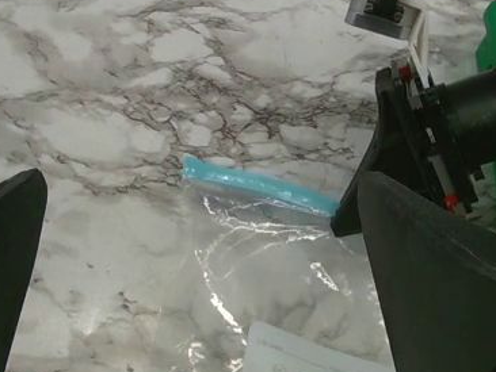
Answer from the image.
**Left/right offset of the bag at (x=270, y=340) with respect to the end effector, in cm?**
Right by 4 cm

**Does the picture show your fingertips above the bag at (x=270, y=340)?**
Yes

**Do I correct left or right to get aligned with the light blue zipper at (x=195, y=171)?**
Left

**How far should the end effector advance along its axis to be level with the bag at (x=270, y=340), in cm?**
Approximately 4 cm

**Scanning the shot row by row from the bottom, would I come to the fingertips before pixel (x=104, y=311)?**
No

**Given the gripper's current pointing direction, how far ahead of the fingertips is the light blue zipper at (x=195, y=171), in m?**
Approximately 0.17 m

